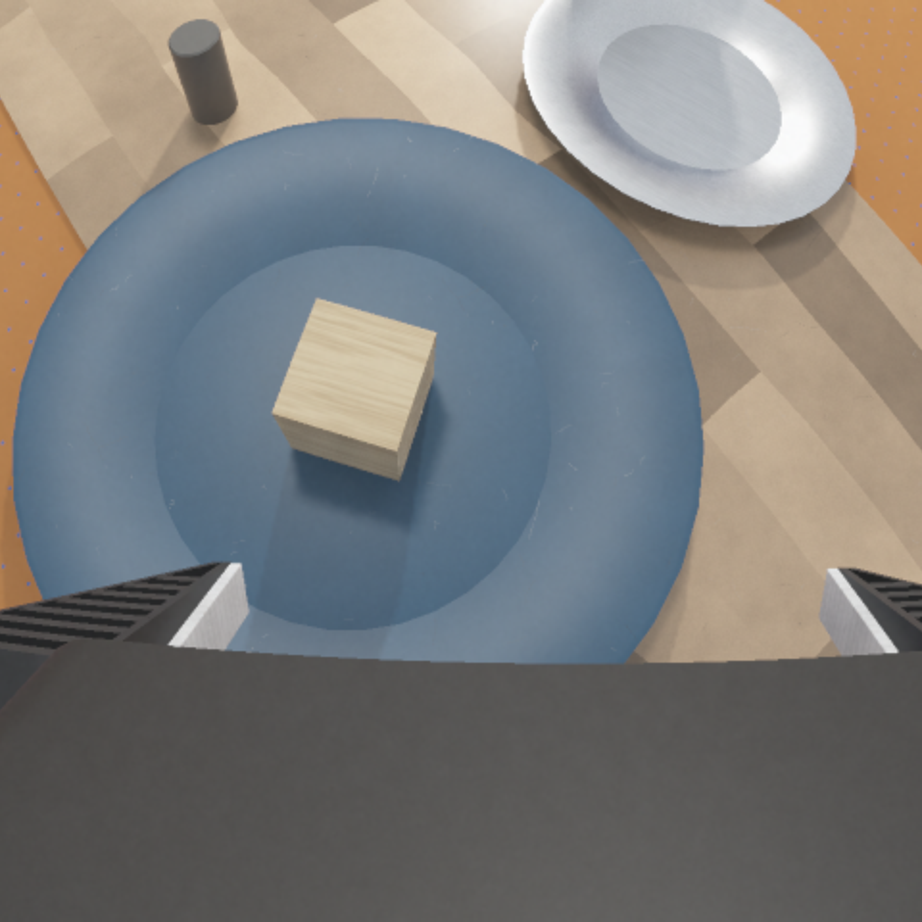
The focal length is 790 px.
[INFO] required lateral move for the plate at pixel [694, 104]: right
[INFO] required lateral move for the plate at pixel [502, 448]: left
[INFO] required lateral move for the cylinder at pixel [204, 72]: left
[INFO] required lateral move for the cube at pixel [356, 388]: left
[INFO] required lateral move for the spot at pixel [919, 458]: right
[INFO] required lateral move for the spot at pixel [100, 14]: left
